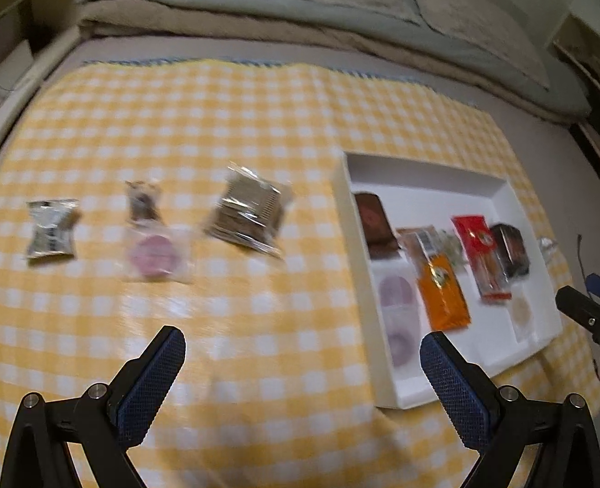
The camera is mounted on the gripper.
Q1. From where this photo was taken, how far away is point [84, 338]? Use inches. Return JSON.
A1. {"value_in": 7.9}

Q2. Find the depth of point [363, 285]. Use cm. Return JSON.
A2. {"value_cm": 27.6}

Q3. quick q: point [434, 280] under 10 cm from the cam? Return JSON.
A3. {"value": false}

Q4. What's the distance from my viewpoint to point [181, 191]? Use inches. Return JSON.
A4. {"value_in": 11.9}

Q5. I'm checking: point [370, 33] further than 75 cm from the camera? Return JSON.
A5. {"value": false}

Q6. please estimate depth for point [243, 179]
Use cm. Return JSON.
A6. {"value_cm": 32.6}

